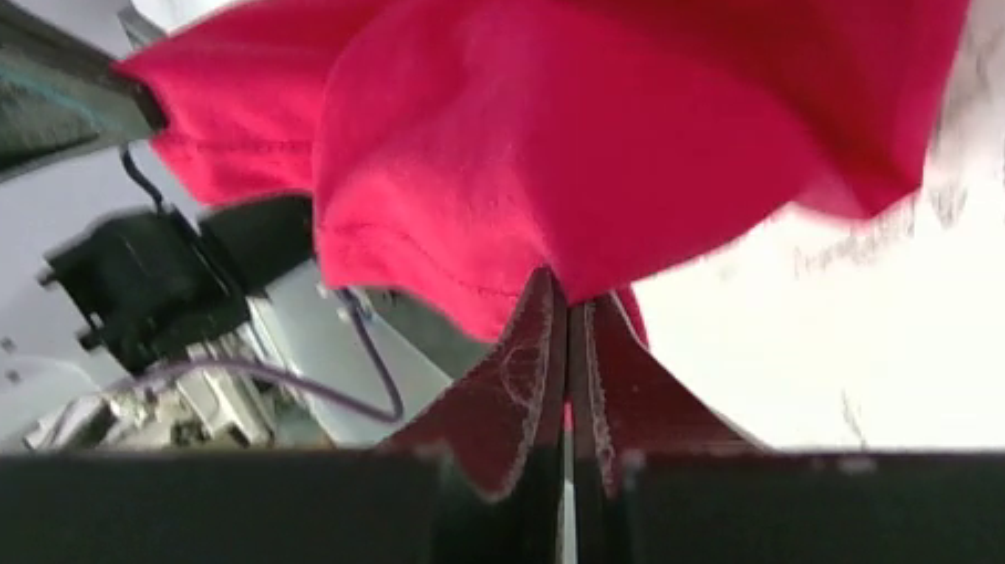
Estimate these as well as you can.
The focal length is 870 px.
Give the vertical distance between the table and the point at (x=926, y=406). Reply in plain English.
It's 0.0cm up.
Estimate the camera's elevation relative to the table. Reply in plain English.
The camera is at 15.0cm.
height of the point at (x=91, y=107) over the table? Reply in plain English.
It's 12.4cm up.
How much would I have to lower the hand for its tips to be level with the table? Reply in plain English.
The tips are 8.8cm up.
